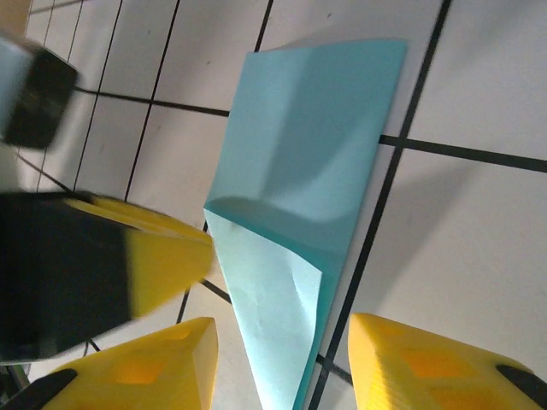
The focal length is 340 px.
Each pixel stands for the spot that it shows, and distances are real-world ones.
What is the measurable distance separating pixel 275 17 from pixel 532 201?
15.7 cm

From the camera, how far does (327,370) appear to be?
147 mm

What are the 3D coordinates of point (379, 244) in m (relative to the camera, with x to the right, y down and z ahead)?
(0.044, 0.015, 0.140)

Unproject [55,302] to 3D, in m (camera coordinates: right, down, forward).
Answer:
(-0.080, 0.035, 0.123)

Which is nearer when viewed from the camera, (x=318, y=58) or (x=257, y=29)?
(x=318, y=58)

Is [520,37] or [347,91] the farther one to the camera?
[347,91]

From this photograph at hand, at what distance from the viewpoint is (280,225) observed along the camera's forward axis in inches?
6.75

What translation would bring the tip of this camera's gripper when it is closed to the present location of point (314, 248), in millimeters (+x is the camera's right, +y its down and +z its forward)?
(17, -16, 65)

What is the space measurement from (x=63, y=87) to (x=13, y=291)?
0.09 meters

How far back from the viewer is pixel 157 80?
0.853 ft

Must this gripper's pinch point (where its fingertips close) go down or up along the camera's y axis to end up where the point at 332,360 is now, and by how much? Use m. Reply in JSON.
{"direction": "down", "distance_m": 0.031}

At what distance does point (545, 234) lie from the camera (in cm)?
10.7

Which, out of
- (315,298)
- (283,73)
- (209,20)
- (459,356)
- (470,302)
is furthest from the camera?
(209,20)

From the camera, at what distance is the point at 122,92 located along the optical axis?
292 mm

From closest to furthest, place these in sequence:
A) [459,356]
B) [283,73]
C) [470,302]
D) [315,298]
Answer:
[459,356] < [470,302] < [315,298] < [283,73]

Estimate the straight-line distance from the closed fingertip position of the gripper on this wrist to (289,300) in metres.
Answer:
0.07

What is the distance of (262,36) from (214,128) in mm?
61

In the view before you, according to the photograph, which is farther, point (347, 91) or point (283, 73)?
point (283, 73)

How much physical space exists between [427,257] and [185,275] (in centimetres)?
9.6

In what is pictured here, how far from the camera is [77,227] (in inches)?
4.68

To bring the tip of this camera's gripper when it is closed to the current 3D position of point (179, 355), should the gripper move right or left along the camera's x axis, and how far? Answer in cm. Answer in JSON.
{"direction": "left", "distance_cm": 2.1}

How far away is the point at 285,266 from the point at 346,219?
38 mm

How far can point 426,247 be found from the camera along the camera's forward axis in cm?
12.8

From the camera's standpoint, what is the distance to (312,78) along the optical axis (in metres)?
0.17

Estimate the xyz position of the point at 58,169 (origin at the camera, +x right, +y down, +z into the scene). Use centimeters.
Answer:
(-23.1, -4.2, 36.1)

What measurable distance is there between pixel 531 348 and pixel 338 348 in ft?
0.22

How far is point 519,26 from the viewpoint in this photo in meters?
0.12
